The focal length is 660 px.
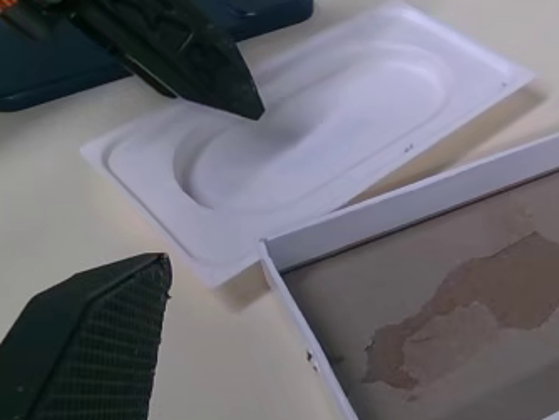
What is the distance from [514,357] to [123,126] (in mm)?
183

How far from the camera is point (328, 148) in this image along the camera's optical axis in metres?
0.273

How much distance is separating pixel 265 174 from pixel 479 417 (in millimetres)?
125

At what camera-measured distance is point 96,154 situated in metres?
0.275

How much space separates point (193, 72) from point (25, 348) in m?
0.201

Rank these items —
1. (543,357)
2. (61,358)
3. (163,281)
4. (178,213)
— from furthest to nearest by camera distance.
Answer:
(178,213) → (543,357) → (163,281) → (61,358)

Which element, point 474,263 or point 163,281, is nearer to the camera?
point 163,281

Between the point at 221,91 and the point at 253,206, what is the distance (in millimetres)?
49

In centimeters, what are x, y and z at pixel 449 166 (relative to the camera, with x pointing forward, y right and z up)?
(25.9, 6.8, 1.7)

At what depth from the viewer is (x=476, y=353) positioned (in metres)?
0.201

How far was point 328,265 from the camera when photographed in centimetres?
23.1

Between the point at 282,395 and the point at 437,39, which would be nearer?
the point at 282,395

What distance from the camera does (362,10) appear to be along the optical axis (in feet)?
1.132

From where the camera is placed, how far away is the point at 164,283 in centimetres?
10.2

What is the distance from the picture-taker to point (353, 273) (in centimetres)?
22.8

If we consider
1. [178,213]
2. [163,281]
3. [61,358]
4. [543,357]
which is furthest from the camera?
[178,213]

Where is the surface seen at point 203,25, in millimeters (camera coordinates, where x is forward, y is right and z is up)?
(258, -29, 70)

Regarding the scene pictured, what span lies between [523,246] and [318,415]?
9.6 centimetres

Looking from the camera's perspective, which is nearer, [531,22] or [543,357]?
[543,357]

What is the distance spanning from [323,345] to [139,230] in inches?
3.41

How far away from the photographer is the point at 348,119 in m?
0.285

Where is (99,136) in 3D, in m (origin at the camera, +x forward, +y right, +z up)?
(0.285, -0.075, 0.031)

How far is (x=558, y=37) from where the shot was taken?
314 millimetres
